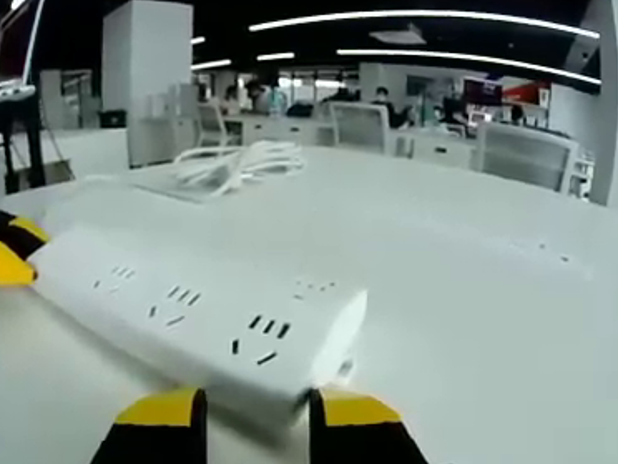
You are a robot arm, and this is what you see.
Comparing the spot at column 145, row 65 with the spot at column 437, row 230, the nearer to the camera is the spot at column 437, row 230.
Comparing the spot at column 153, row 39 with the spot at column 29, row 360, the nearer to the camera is the spot at column 29, row 360.
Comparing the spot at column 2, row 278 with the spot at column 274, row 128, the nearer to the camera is the spot at column 2, row 278.
